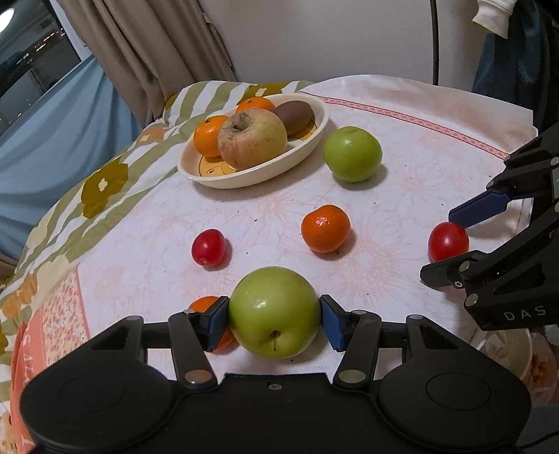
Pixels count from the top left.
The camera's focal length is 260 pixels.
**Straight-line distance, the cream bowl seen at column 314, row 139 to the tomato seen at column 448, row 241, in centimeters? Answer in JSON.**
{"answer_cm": 16.2}

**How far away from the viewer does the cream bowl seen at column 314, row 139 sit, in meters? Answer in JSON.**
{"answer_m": 0.245}

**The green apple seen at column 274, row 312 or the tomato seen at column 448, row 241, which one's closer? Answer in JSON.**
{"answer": "green apple"}

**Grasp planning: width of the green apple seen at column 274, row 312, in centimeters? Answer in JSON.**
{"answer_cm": 4.9}

